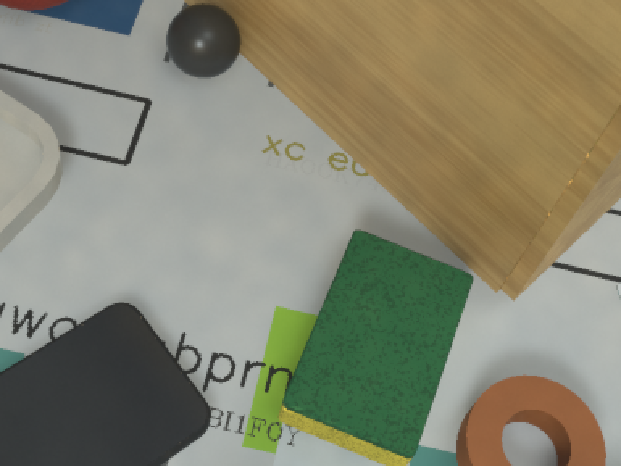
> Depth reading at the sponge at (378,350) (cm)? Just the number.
45.9
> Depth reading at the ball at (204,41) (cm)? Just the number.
51.9
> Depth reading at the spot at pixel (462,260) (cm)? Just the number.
51.6
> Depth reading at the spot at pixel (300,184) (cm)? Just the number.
52.6
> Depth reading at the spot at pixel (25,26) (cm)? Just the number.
55.3
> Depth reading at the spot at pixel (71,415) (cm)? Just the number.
44.8
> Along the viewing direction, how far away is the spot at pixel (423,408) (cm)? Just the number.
44.8
